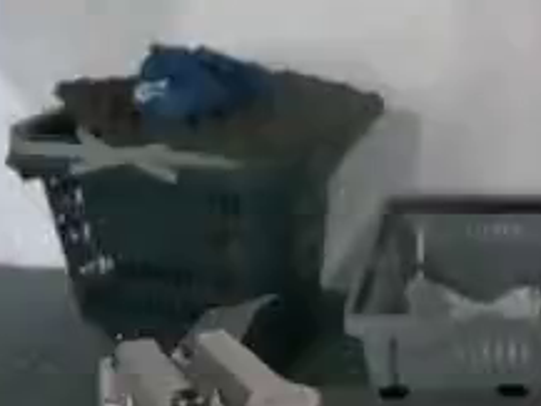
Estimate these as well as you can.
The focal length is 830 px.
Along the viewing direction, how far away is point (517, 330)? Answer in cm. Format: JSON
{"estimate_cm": 92.9}
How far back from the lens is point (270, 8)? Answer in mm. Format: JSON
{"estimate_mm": 1411}
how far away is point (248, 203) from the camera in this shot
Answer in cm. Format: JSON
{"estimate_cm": 114.0}
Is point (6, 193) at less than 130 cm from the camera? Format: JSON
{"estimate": false}
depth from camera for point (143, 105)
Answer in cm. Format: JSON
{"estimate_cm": 118.4}
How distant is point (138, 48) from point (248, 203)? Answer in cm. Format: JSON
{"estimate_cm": 52.9}
